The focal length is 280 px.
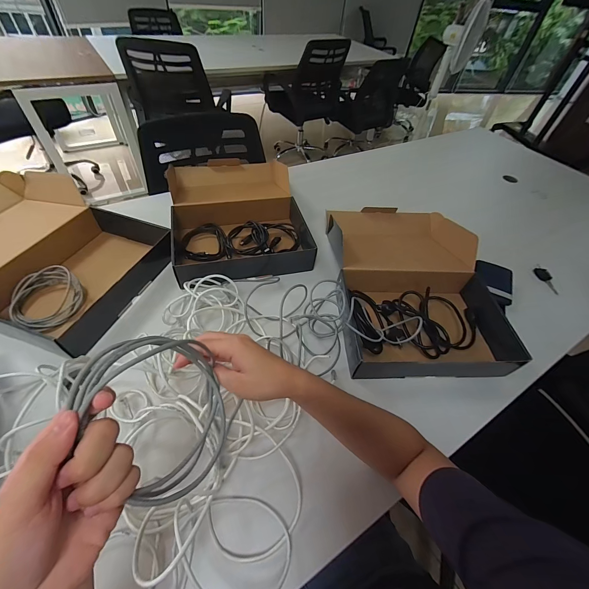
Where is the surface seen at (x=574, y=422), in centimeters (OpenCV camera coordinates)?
(79.5, 36.5, 80.3)

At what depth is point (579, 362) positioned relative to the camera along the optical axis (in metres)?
0.711

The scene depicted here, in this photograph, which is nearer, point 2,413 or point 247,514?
point 247,514

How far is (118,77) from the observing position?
1.627 meters

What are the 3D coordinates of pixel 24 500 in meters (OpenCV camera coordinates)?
(-0.163, 0.124, 0.170)

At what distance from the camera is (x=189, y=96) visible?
163.2cm

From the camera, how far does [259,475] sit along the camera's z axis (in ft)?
1.479

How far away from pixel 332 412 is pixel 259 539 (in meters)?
0.214

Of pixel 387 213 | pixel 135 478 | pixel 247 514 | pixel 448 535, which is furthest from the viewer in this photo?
pixel 387 213

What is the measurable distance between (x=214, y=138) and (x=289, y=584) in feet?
3.876

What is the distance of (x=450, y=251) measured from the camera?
30.43 inches

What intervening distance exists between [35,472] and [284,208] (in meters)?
0.779

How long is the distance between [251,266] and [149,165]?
0.518 meters

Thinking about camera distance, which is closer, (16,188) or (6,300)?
(6,300)

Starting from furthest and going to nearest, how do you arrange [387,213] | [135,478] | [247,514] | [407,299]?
1. [387,213]
2. [407,299]
3. [247,514]
4. [135,478]

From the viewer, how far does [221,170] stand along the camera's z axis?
3.270 feet

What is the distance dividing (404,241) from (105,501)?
869 millimetres

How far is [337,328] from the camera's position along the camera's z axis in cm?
55.9

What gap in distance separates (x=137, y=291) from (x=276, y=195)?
1.510 ft

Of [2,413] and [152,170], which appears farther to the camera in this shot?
[152,170]

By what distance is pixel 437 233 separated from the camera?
0.828 meters

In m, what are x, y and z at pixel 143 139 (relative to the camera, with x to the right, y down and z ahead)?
(-0.461, -0.475, 0.866)

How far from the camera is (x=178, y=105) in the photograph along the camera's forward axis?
5.503 feet
